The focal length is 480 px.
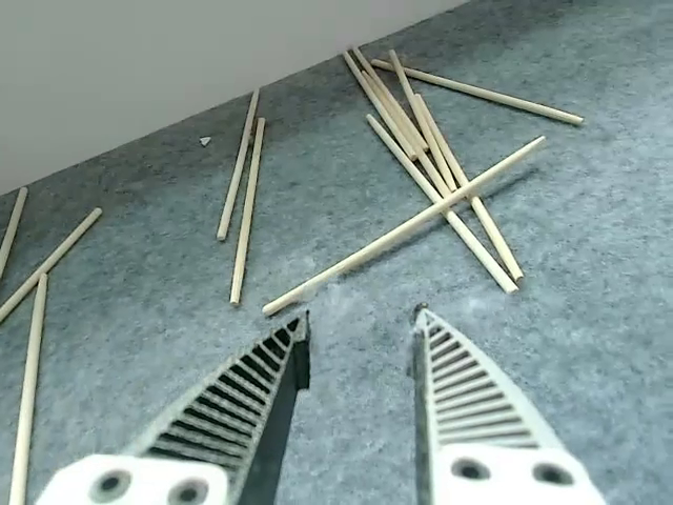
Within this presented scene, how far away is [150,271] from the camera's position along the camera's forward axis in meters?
0.32

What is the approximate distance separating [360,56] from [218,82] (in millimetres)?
139

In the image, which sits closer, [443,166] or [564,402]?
[564,402]

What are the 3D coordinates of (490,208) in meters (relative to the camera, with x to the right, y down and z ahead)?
(0.099, -0.023, 0.293)

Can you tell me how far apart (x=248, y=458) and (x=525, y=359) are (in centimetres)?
17.8

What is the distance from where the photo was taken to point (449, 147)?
0.34m

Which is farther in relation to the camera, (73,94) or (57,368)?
(73,94)

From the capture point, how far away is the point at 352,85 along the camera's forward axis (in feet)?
1.45

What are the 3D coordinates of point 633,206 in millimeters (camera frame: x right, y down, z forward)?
(174, -23, 273)

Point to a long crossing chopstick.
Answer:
[404, 225]

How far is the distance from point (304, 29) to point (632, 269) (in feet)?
1.16

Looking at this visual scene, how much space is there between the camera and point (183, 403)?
97 mm

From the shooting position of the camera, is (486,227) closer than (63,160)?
Yes

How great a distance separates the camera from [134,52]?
1.385 ft

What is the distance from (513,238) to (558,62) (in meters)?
0.20

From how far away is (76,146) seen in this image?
1.472ft

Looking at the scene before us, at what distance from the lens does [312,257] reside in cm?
30.3

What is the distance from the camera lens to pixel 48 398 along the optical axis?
0.881 feet
